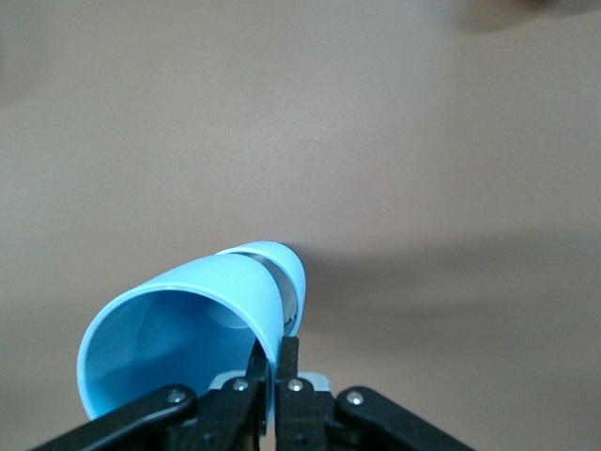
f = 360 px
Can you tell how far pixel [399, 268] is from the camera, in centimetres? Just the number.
33.2
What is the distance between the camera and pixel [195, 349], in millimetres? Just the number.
203
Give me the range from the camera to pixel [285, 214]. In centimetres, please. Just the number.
34.0
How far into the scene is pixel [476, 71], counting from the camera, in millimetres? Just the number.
308
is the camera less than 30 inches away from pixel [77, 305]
Yes.
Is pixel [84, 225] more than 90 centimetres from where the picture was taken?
No.
